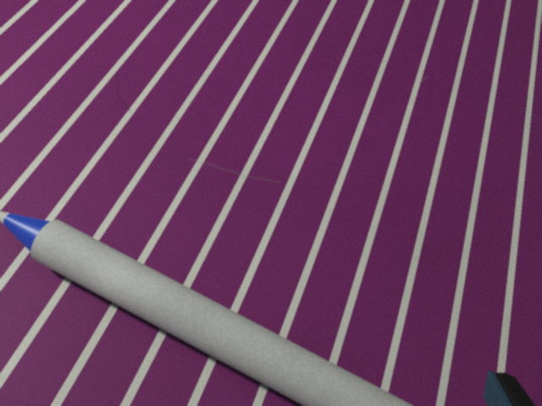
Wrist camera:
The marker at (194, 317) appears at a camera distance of 0.130 m.
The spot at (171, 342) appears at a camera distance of 0.138 m.
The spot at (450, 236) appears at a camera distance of 0.170 m.
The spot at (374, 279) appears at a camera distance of 0.157 m.
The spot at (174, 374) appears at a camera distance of 0.134 m.
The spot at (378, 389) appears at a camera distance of 0.129 m.
